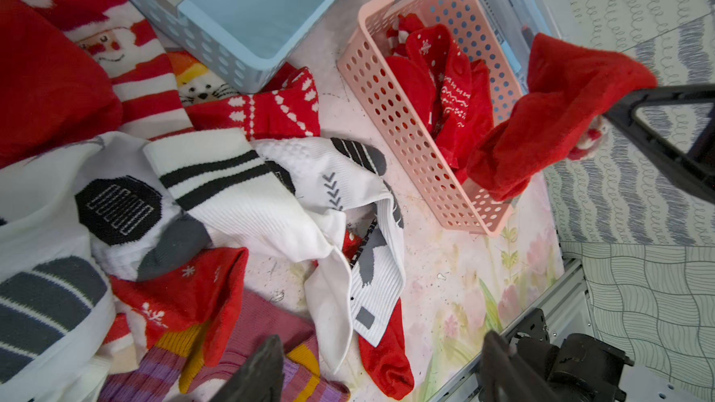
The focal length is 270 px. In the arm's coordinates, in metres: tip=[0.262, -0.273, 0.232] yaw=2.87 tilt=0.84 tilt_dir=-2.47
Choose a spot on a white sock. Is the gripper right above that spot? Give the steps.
White sock: pixel (341, 184)
Where the gripper would land: (264, 282)
Offset right in the picture: about 0.059 m
Offset up in the picture: about 0.091 m
Picture right, in the arm's axes = (cos(yaw), sin(yaw)) = (cos(2.87), sin(2.87)) = (-0.963, 0.268)
Picture up, in the arm's axes = (-sin(yaw), cos(yaw)) = (-0.268, -0.963)
Move = offset right * picture right + offset up * picture up = 0.059 * (-0.963, 0.268) + 0.091 * (-0.268, -0.963) = (-0.081, -0.072) m
New position = tip + move = (0.262, -0.273) + (-0.081, -0.072) = (0.181, -0.345) m
Length of the move = sqrt((-0.081)^2 + (-0.072)^2) = 0.108 m
Lined up (within 0.02 m)? 0.108 >= 0.02, so no
